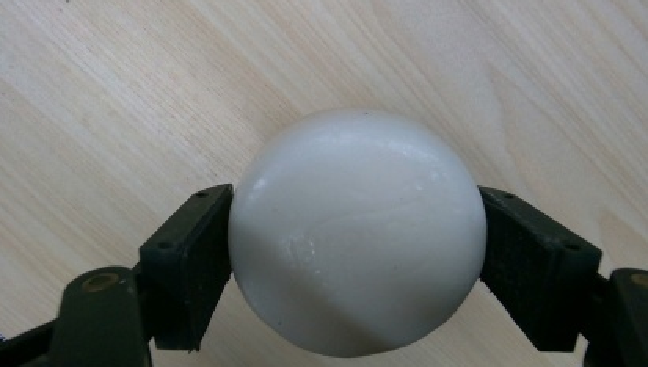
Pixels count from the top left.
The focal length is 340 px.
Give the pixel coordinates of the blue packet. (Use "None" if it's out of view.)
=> None
Could you tell me how far apart the smooth white ball near (358, 232) and the spot at pixel (611, 157) really are? No need to be exact. Don't use digits. (Use "None" if it's out of view.)
=> fourteen centimetres
